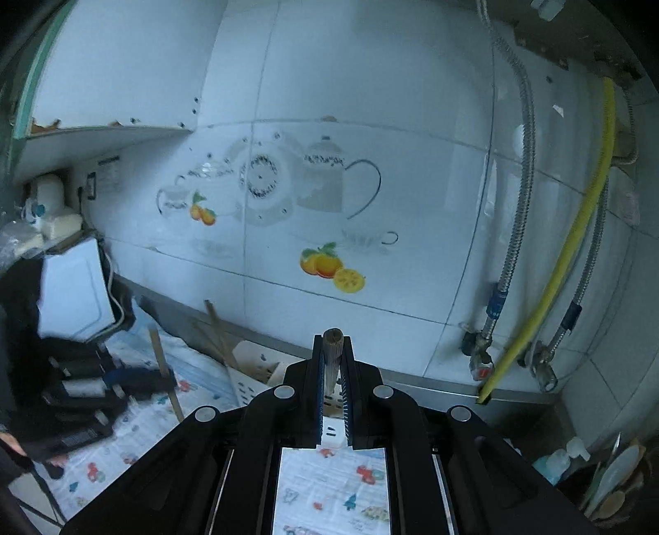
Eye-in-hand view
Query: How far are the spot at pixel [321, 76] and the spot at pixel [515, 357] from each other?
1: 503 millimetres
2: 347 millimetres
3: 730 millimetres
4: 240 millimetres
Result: 1: 503 millimetres
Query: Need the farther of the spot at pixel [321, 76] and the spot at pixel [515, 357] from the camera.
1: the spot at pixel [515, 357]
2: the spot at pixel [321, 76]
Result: 1: the spot at pixel [515, 357]
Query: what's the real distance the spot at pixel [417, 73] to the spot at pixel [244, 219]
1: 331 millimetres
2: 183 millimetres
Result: 1: 331 millimetres
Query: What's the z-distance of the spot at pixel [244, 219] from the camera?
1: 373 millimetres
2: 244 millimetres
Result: 1: 373 millimetres
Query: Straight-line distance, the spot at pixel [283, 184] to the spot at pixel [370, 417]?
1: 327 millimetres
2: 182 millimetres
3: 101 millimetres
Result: 1: 327 millimetres
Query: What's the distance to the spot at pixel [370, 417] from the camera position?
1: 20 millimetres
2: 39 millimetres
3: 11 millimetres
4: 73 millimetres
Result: 4: 73 millimetres
